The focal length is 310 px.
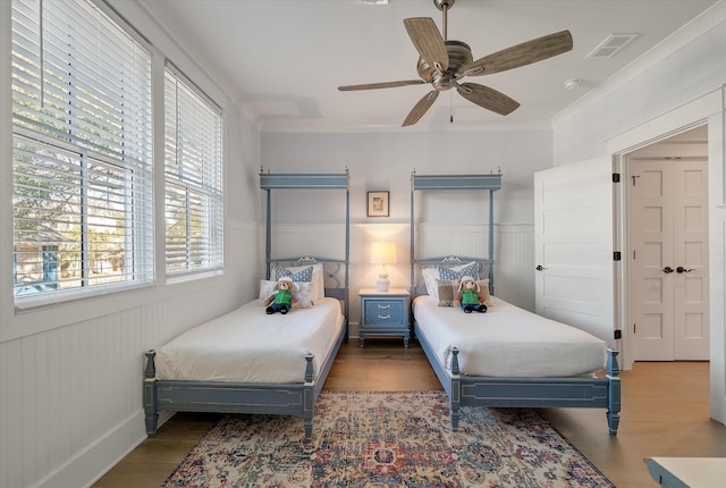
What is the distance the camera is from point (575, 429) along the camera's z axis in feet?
7.20

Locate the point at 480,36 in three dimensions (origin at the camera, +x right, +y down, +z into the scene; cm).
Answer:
(91, -160, 243)

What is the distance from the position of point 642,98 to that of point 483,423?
10.3 ft

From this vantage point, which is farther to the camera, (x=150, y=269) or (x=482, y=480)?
(x=150, y=269)

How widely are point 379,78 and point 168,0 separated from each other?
68.5 inches

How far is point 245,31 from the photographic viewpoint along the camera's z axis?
2.38 metres

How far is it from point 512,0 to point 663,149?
8.61 ft

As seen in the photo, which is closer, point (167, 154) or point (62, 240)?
point (62, 240)

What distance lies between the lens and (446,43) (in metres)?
1.76

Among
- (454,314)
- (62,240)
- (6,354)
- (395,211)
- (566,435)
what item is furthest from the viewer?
(395,211)

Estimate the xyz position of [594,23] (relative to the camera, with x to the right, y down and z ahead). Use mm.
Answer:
(1696, -1614, 2301)

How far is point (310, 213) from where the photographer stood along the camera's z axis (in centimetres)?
432

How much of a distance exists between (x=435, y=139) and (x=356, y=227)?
5.28 feet

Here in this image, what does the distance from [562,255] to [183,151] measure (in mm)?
3989

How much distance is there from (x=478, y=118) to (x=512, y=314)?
2.49m

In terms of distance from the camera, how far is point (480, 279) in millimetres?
3963

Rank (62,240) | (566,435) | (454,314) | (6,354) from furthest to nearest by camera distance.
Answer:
(454,314) > (566,435) > (62,240) > (6,354)

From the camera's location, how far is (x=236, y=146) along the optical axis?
3.61 meters

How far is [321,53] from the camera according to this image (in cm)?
265

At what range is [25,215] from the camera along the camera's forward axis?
4.61 ft

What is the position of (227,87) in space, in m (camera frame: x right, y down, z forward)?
(-1.39, -1.60, 3.23)

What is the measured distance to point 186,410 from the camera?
204cm
